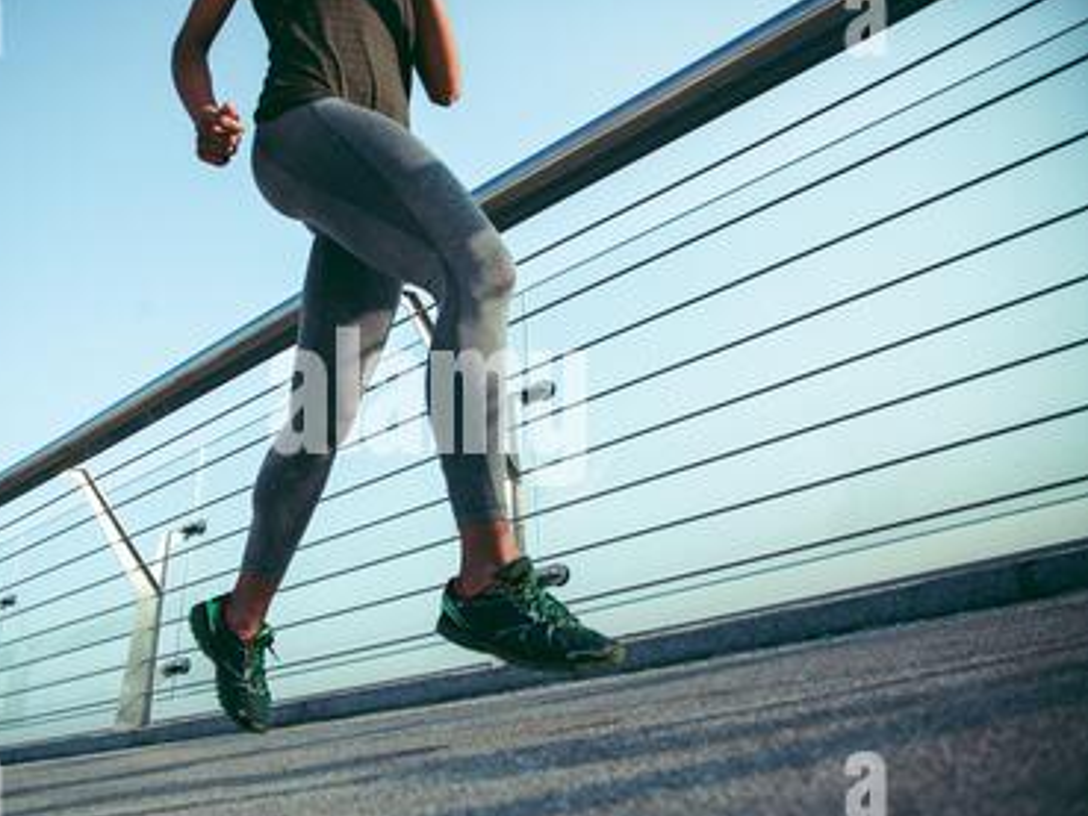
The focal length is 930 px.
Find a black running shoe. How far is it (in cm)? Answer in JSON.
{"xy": [526, 625], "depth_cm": 132.4}
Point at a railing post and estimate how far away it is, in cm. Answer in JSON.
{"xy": [143, 608], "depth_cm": 293.4}
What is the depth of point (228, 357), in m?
2.517
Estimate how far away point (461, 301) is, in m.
1.441
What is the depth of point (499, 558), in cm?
138.9
